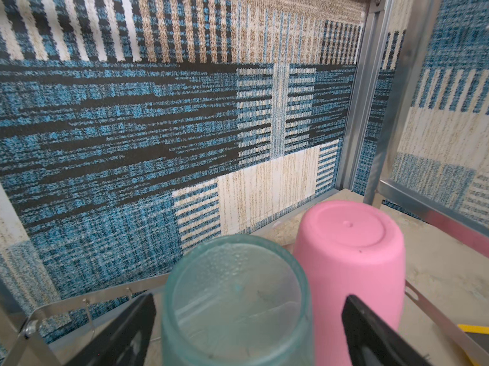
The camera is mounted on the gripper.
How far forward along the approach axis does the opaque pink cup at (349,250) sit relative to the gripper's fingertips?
Around 27 mm forward.
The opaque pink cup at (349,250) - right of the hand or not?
Yes.
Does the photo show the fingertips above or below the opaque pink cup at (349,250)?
In the photo, the fingertips are below the opaque pink cup at (349,250).
